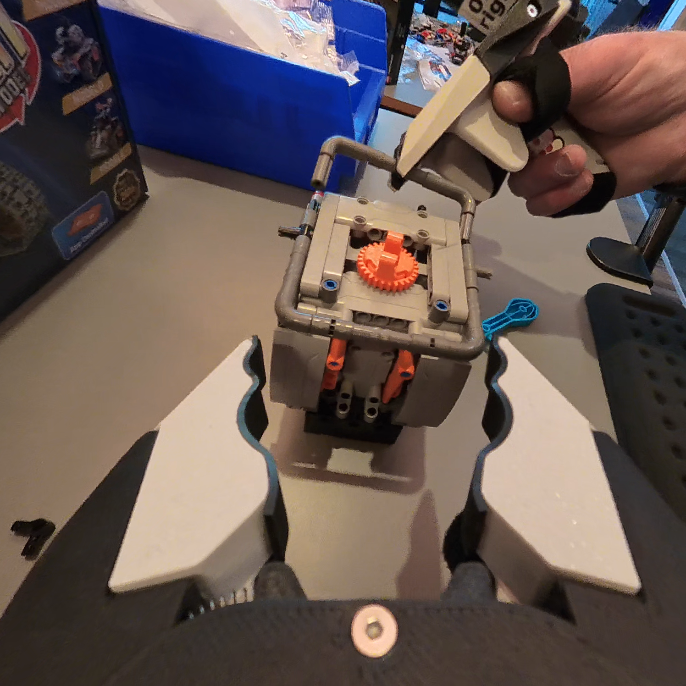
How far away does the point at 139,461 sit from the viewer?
0.269ft

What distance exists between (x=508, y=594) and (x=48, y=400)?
9.90 inches

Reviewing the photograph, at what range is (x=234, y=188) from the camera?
37.0 centimetres

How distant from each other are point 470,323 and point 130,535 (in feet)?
0.44

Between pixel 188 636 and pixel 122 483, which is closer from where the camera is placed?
pixel 188 636

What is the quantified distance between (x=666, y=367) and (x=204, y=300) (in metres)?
0.36

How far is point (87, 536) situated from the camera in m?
0.07

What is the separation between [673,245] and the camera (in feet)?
7.78

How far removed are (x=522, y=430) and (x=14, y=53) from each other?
28.9 cm

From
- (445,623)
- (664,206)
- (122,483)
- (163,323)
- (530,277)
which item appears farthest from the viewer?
(664,206)

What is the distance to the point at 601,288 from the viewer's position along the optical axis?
0.33 meters

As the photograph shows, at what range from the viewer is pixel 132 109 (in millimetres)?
360

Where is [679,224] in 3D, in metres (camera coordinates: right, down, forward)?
(2.487, -0.860, 2.577)

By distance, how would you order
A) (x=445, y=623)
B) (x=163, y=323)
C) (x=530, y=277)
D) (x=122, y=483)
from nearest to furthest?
(x=445, y=623)
(x=122, y=483)
(x=163, y=323)
(x=530, y=277)

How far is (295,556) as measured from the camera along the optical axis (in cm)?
18.4

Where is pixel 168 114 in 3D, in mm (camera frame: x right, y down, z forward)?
(-147, -194, 355)

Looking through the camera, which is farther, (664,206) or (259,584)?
(664,206)

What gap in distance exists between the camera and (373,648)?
0.05 metres

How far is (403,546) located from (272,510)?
0.503 feet

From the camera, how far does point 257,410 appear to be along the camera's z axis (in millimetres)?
106

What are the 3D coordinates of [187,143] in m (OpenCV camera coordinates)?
(-0.139, -0.180, 0.373)

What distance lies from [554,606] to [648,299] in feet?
1.24

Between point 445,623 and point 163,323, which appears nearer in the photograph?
point 445,623
